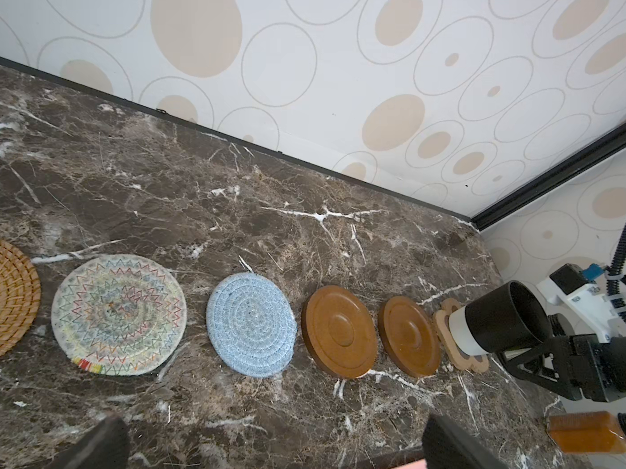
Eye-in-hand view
<question>Do you need to move left to be aligned with the wooden disc at [338, 331]? Answer yes or no.</question>
<answer>No</answer>
